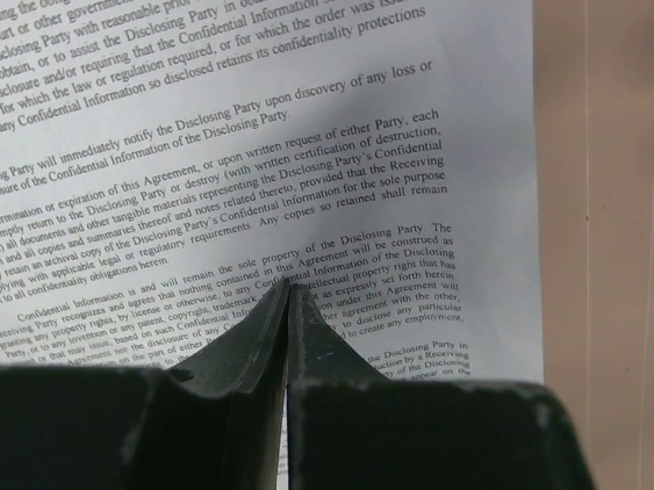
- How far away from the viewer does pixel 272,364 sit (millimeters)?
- Approximately 82 mm
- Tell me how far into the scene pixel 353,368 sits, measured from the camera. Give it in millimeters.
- Approximately 82 mm
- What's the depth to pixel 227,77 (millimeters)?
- Approximately 122 mm
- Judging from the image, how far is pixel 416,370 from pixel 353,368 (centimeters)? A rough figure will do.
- Approximately 9 cm
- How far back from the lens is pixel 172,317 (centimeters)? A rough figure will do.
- Approximately 15 cm
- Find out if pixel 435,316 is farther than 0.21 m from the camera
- No
